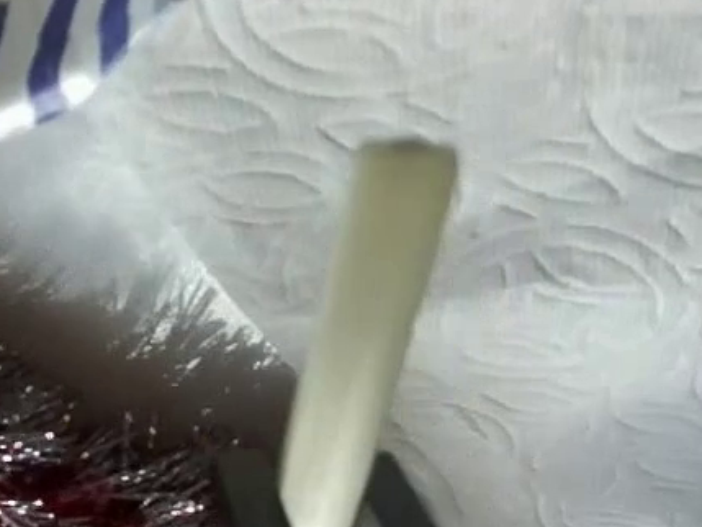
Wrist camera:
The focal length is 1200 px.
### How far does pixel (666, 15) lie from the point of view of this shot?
Around 22.5 cm.

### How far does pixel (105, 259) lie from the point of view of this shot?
Around 27.0 cm.

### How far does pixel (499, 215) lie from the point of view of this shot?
Around 26.2 cm.

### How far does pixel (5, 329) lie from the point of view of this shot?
Around 28.9 cm.

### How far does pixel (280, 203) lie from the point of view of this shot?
Around 25.7 cm.

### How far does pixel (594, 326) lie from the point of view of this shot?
Around 29.3 cm.

